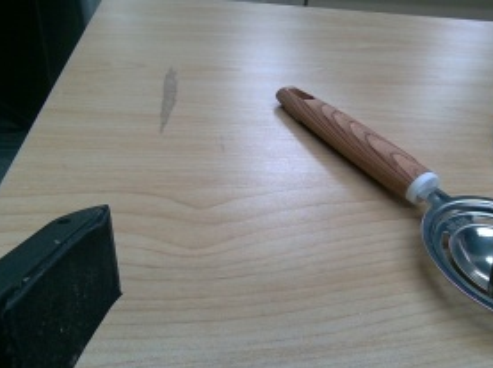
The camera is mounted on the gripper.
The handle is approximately 0.019 m in width.
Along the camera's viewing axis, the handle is 0.198 m out.
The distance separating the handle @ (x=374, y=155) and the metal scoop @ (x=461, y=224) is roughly 0.054 m.
